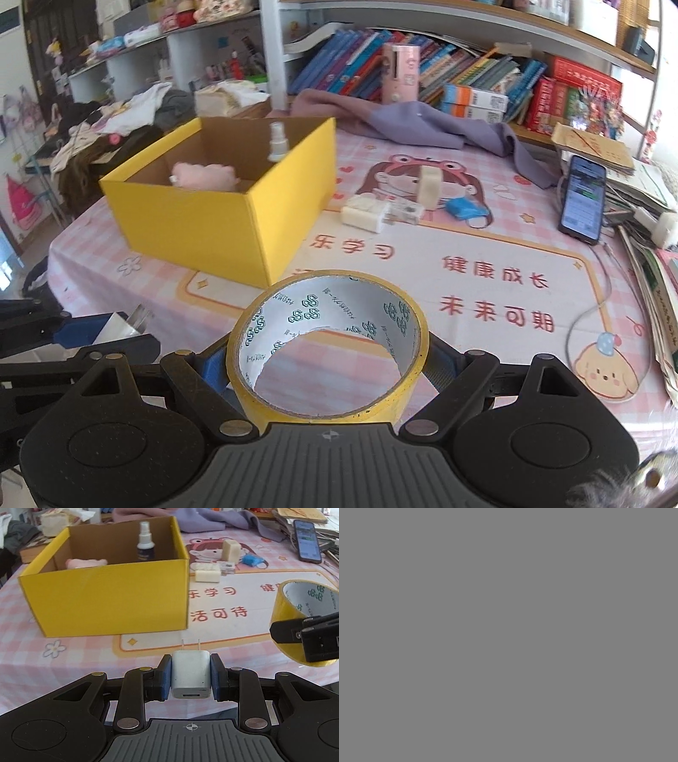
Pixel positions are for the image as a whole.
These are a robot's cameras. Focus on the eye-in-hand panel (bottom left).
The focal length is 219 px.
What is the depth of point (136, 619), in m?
0.300
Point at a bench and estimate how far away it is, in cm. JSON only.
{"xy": [221, 639], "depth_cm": 31.8}
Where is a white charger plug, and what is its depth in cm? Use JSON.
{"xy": [191, 675], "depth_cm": 12.2}
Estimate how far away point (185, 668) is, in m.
0.125
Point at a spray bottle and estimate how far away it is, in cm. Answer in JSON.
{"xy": [143, 541], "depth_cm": 38.7}
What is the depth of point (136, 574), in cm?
25.5
